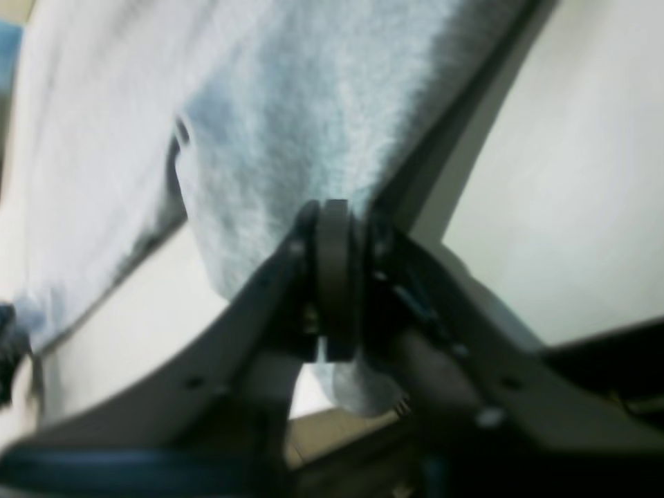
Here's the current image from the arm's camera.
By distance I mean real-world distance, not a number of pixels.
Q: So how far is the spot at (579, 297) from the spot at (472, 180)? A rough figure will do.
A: 5 centimeters
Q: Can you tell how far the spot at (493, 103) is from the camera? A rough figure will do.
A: 12 centimeters
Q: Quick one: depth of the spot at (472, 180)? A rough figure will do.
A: 13 centimeters
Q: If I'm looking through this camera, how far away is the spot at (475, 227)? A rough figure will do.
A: 12 centimeters
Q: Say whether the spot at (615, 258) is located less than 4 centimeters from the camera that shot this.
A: no
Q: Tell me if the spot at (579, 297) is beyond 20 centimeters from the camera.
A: no
